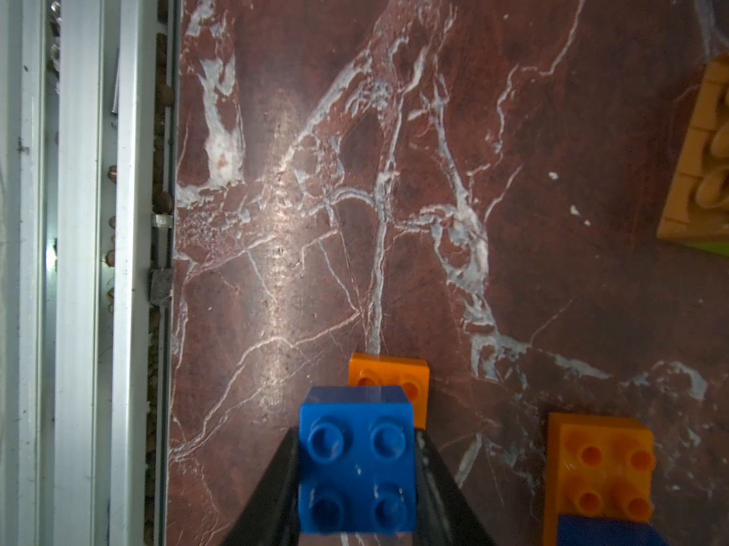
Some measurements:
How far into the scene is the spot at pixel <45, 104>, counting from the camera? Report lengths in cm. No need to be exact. 14 cm
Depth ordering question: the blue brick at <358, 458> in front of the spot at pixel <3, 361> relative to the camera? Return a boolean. True
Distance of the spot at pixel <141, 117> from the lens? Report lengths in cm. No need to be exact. 14 cm
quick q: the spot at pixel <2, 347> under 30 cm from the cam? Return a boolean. True
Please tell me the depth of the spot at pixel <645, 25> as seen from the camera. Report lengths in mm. 119 mm
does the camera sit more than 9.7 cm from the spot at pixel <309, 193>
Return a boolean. True
